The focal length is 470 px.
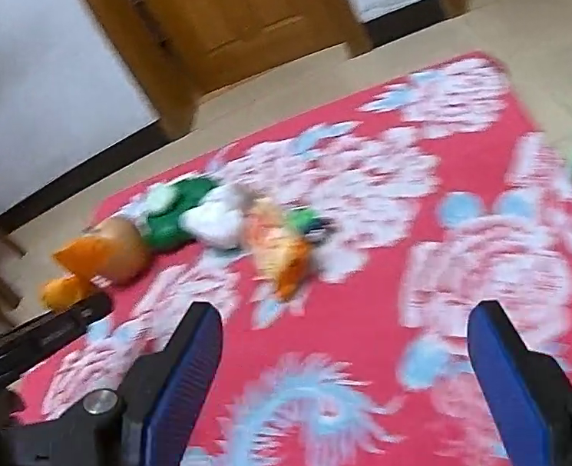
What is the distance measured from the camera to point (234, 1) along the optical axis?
1952 millimetres

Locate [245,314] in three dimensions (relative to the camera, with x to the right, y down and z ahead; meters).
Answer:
(-0.033, 0.065, 0.369)

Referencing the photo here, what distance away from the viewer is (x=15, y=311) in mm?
1774

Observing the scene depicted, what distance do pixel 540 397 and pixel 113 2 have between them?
6.803ft

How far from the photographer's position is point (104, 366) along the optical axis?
0.403 metres

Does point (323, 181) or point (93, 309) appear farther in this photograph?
point (323, 181)

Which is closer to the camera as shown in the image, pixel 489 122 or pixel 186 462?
pixel 186 462

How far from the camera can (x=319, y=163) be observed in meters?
0.463

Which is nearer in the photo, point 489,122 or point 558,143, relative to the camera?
point 489,122

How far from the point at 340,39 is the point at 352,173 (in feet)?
5.898

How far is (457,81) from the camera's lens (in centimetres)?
45.3

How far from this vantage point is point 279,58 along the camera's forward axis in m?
2.122

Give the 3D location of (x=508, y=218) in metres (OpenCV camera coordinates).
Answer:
(0.157, -0.009, 0.308)

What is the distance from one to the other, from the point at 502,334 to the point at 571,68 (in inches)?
58.85

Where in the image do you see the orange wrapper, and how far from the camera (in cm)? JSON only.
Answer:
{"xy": [281, 259], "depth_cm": 35.2}

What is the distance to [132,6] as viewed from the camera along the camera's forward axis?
6.174 feet

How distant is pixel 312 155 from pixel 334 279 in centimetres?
17.2

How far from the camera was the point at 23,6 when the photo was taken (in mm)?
1616
